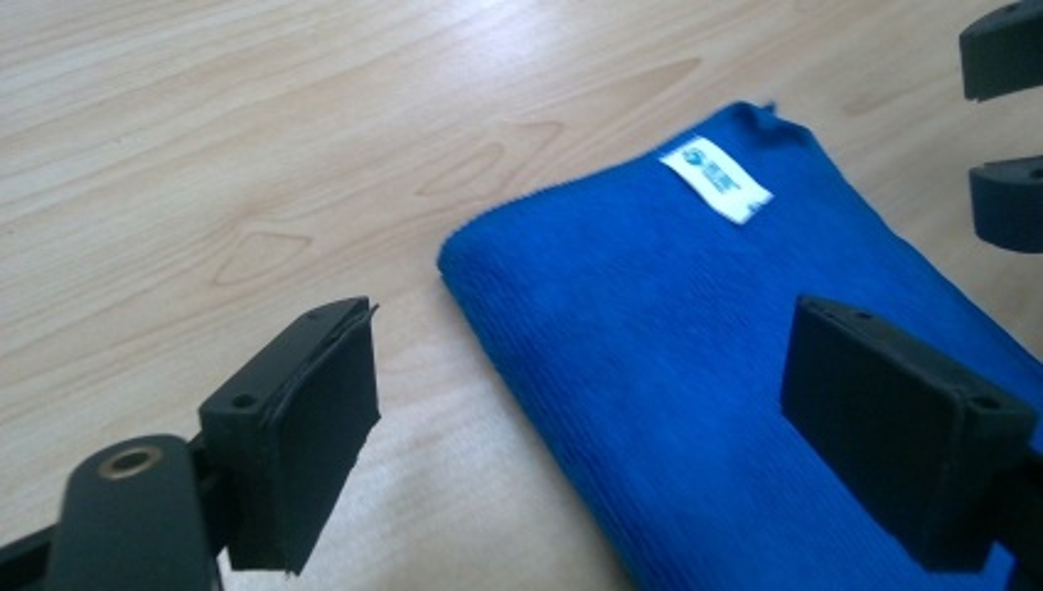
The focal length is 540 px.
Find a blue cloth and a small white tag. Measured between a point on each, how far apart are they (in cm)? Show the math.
Blue cloth: at (623, 294), depth: about 16.6 cm
Small white tag: at (714, 176), depth: about 18.6 cm
Gap in the image plane: about 5.4 cm
Depth gap = 18.6 - 16.6 = 2.0 cm
Distance = sqrt(gap in the image plane^2 + depth gap^2) = sqrt(5.4^2 + 2.0^2) = 5.8 cm
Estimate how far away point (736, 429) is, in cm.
15.3
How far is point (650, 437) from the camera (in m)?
0.148
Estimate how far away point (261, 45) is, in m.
0.205
